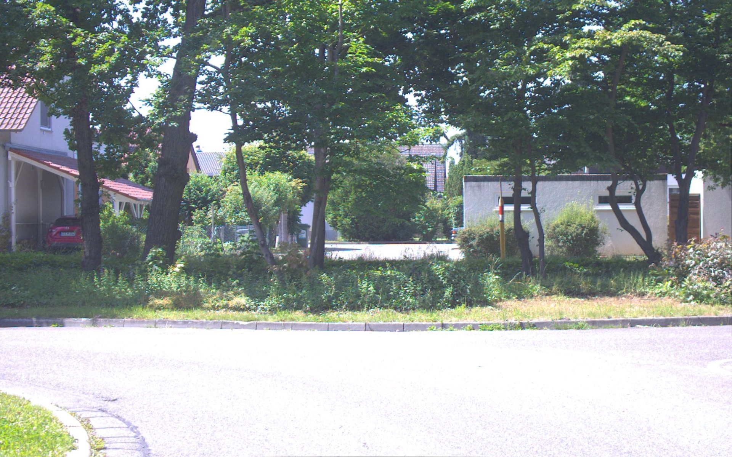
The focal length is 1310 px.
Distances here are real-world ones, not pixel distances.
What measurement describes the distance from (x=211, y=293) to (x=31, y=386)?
8578 millimetres

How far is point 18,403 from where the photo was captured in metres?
9.68

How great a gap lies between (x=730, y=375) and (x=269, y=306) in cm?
862

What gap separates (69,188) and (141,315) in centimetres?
3023

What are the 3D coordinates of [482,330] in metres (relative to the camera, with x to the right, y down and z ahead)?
(1.58, 1.40, 17.34)

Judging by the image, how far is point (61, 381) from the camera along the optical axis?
1172 cm

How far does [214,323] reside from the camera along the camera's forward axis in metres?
18.0

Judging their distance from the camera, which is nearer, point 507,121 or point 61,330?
point 61,330

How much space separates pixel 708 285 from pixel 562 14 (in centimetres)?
533

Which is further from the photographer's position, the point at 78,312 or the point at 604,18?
the point at 604,18

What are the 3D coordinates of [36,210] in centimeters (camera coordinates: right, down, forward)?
(-1111, -47, 4433)

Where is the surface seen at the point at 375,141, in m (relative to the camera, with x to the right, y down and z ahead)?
(0.19, -1.26, 20.06)

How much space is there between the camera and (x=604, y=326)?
17.4 metres

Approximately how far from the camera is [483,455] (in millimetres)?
8019

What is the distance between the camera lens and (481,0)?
25.0 metres

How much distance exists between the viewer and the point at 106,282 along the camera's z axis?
895 inches

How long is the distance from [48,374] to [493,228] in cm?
2535

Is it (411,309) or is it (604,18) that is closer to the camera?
(411,309)

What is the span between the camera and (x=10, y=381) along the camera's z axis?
38.5ft

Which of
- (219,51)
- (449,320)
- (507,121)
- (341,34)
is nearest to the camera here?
(449,320)

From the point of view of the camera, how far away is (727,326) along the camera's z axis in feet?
58.0

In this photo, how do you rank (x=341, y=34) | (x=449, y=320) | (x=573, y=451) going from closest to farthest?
(x=573, y=451), (x=449, y=320), (x=341, y=34)

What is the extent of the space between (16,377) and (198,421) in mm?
3313
